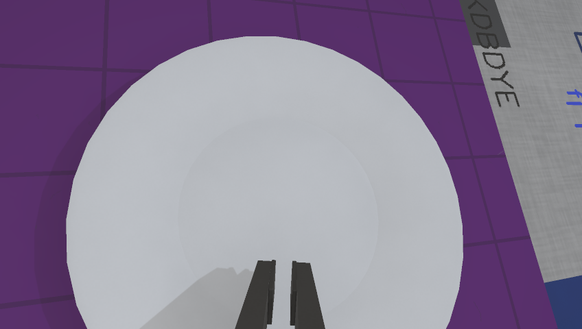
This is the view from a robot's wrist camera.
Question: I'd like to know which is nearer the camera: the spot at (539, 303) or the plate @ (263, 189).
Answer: the plate @ (263, 189)

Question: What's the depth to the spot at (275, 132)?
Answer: about 17.6 cm

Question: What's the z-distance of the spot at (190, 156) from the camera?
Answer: about 15.9 cm

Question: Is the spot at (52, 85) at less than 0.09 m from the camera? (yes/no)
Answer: no

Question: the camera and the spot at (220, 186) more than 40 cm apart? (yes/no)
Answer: no

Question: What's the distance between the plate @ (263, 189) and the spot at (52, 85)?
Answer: about 11.1 cm

